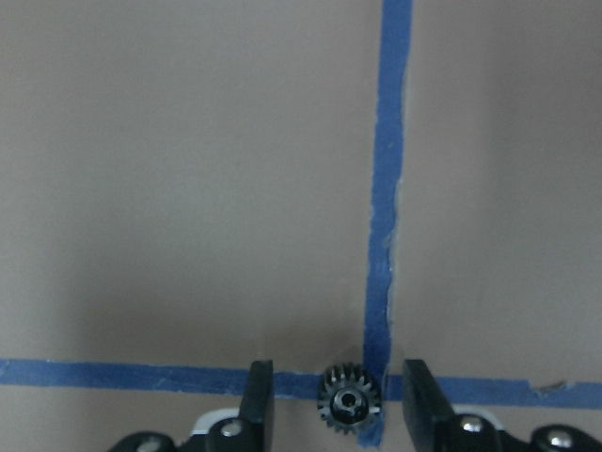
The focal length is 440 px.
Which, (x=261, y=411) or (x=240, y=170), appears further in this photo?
(x=240, y=170)

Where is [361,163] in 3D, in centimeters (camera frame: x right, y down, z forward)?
(2.0, -2.2, 15.0)

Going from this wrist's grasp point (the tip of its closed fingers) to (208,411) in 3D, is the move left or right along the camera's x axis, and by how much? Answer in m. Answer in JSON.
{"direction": "left", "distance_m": 0.048}

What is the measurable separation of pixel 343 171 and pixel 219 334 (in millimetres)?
73

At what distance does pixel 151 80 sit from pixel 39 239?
0.070m

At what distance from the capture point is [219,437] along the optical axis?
107mm

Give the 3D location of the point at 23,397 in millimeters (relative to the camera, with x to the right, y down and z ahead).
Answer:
(-105, 64, 163)

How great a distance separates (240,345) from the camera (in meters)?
0.158

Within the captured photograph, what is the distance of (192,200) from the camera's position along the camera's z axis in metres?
0.154

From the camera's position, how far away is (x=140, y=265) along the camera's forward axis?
0.515 feet

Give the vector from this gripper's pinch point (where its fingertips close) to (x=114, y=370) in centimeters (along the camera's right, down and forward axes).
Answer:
(-8.2, -0.5, 0.1)

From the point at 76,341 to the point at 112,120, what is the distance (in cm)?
8.2

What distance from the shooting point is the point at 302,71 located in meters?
0.148

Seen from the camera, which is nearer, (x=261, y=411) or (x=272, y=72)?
(x=261, y=411)

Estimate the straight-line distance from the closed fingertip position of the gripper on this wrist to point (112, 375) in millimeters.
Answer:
83

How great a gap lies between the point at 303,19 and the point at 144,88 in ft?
0.194

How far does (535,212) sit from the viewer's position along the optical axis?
0.491ft

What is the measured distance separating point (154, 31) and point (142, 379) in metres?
0.124

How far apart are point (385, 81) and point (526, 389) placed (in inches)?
4.70

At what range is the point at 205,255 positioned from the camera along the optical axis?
15.6 cm

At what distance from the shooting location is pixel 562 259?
0.495 ft

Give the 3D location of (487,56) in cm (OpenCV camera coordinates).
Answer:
(6.1, -5.7, 14.5)

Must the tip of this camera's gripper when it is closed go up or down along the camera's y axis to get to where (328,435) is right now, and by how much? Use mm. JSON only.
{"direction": "down", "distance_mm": 18}

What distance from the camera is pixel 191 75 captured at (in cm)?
15.0
